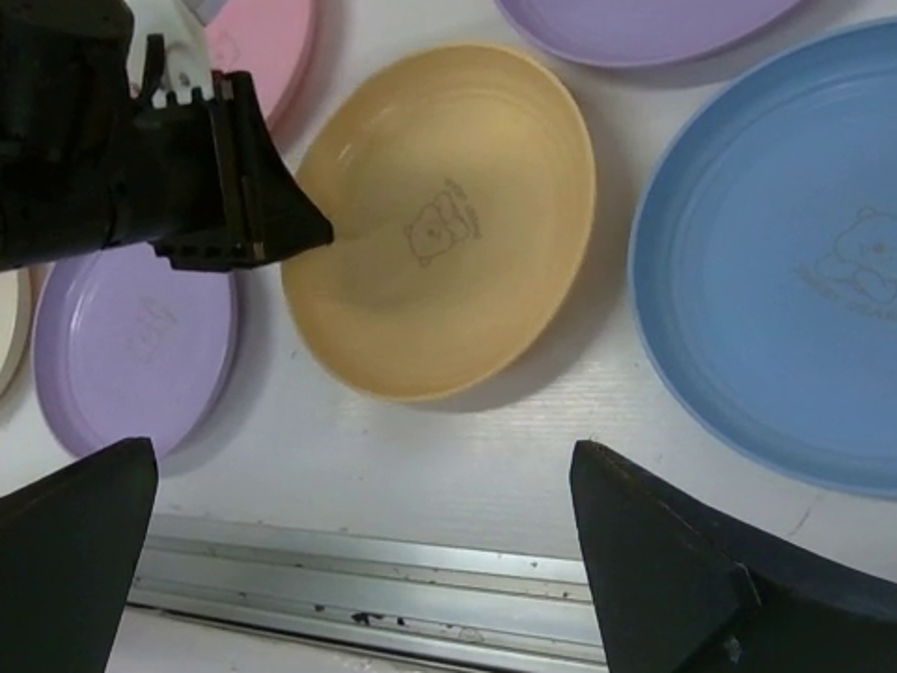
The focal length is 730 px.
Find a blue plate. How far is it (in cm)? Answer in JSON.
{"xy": [800, 252], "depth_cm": 32.8}
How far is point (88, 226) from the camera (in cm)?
30.9
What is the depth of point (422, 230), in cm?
42.9
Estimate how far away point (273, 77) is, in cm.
50.1
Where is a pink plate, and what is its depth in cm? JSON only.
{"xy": [262, 34], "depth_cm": 51.2}
